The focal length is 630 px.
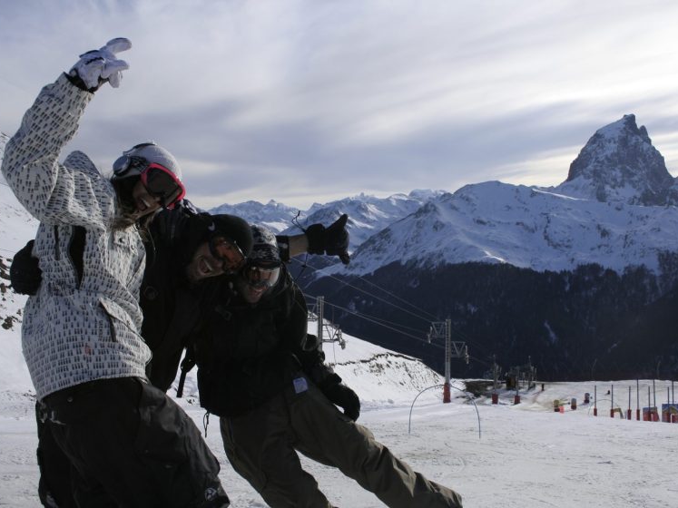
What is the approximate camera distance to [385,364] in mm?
47492

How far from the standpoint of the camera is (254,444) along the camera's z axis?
350 cm

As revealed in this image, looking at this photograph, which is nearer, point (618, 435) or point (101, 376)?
point (101, 376)

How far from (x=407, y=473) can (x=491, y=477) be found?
2.11 metres

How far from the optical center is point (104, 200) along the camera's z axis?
7.52 ft

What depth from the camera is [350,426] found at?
3.59 meters

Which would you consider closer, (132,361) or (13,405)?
(132,361)

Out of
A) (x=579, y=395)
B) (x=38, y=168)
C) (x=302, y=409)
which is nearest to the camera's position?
(x=38, y=168)

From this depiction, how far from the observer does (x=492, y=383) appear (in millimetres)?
71899

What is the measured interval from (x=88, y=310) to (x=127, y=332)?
7.2 inches

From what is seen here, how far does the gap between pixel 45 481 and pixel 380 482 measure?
1.69 metres

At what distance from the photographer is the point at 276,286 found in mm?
3620

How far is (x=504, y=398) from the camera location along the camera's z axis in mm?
64275

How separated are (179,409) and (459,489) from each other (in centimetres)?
308

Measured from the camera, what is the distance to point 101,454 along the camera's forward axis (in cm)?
220

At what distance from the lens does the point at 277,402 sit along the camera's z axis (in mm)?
3577

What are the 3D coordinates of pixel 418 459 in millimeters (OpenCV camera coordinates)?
(789, 2031, 6190)

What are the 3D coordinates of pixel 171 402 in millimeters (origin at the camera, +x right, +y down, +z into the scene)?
(-660, 584, 2466)

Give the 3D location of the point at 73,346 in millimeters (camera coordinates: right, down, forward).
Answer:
(-923, 321, 2186)

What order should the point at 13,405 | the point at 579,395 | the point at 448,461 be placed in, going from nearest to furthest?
the point at 448,461
the point at 13,405
the point at 579,395

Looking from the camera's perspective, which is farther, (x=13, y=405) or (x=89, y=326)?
(x=13, y=405)

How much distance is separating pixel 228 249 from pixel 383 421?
6.98 metres

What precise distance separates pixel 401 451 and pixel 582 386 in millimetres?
68337
